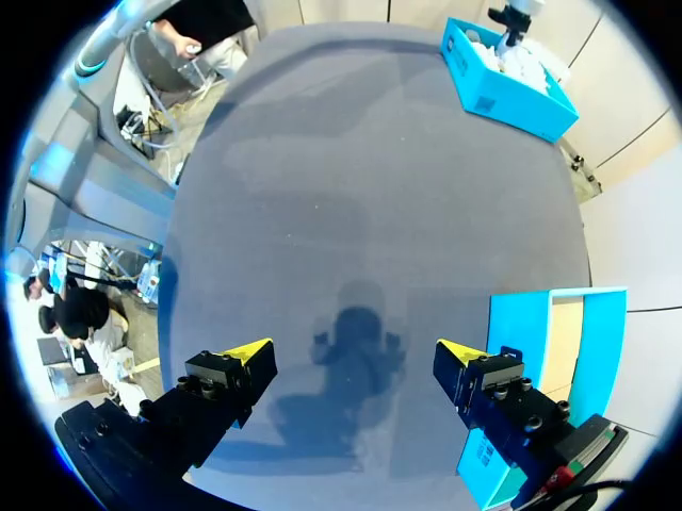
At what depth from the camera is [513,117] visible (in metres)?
0.349

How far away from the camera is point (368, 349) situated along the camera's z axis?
0.317m

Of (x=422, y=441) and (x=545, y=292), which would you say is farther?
(x=545, y=292)

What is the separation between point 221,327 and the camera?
327 millimetres

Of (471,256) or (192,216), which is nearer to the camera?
(471,256)

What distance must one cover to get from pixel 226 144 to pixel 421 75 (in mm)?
505

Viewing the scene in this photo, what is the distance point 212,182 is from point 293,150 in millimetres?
182

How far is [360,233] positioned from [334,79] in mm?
409

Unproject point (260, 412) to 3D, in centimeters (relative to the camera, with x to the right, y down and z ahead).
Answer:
(-16.6, 26.3, 30.1)

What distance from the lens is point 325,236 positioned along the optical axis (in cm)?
34.6

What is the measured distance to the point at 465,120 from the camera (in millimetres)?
380

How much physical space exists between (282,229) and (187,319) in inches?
10.30

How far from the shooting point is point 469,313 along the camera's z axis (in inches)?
12.61

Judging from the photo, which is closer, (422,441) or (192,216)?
(422,441)

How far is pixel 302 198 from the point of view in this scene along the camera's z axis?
35.8 centimetres

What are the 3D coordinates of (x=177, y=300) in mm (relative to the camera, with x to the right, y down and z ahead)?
(-351, 76, 335)

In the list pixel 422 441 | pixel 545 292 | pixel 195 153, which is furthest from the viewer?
pixel 195 153

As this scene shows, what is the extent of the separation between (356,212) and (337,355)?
22.3 cm

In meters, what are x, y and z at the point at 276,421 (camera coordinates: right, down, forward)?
(-0.137, 0.275, 0.299)

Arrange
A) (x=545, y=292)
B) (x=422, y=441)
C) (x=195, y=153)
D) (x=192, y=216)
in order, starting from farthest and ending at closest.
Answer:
(x=195, y=153), (x=192, y=216), (x=545, y=292), (x=422, y=441)

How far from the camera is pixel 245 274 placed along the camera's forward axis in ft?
1.116

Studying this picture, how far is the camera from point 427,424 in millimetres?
292

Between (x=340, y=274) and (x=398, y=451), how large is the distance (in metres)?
0.335
